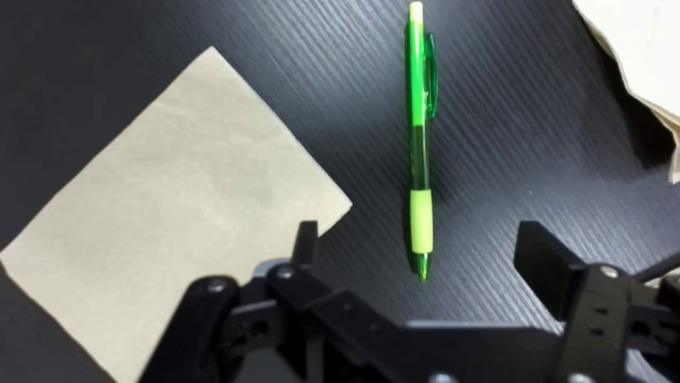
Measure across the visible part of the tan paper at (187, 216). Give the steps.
True size ~ 16.7 cm
Edge pixels: (68, 333), (283, 123)
Size in the image = sqrt((283 - 68)**2 + (333 - 123)**2) = 301 px
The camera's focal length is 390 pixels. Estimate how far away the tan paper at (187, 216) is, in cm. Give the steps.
Distance from the camera = focal length * true size / size in the image = 390 * 16.7 / 301 = 21.6 cm
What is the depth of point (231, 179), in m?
0.199
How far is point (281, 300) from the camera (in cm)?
10.8
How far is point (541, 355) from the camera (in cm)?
8.6
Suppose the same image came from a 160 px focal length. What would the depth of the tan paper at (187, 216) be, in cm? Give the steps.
Distance from the camera = focal length * true size / size in the image = 160 * 16.7 / 301 = 8.9 cm
